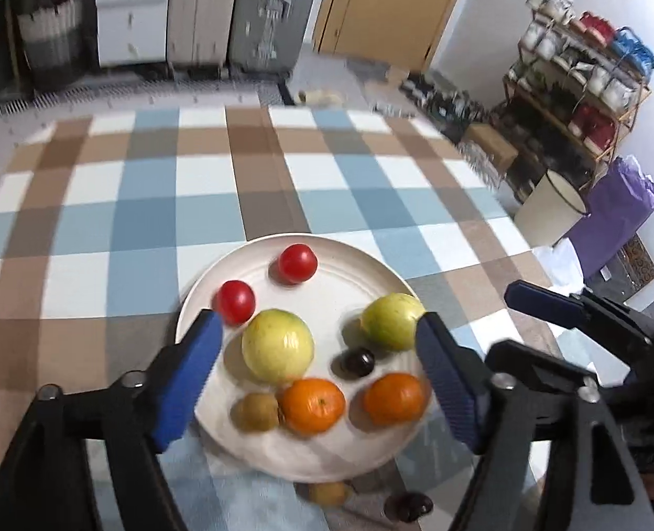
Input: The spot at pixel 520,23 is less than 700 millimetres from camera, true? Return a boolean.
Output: False
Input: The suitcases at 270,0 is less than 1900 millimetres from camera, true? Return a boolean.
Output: True
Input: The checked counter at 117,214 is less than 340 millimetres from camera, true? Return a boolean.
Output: True
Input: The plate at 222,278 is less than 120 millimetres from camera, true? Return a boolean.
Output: False
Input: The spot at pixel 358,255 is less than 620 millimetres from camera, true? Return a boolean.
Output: True
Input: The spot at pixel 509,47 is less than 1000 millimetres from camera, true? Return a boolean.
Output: False
